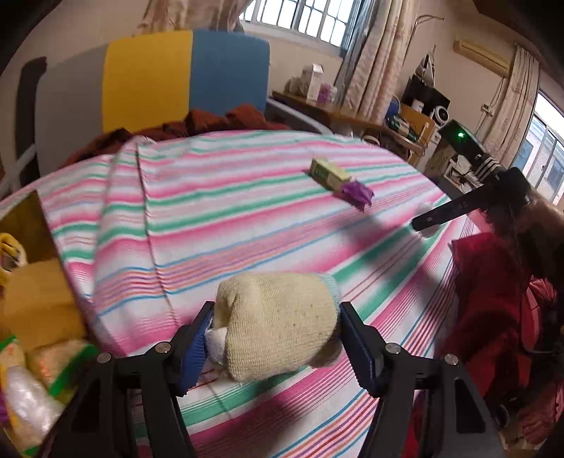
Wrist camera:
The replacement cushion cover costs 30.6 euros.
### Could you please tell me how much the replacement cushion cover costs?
30.6 euros

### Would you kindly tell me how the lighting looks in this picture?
The room is brightly lit, with daylight coming in through the windows.

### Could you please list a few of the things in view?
Bed, gripper, curtains, windows, desk, packets

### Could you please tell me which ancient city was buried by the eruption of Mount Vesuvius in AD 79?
The Roman city of Pompeii was buried by that eruption, as was nearby Herculaneum.

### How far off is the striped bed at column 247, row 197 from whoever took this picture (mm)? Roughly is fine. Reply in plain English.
The striped bed at column 247, row 197 sits 278 mm from the camera.

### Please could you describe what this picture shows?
A dark gripper holds a rounded beige object over a bed with striped bedding, while another gripper-like device reaches in from the right.

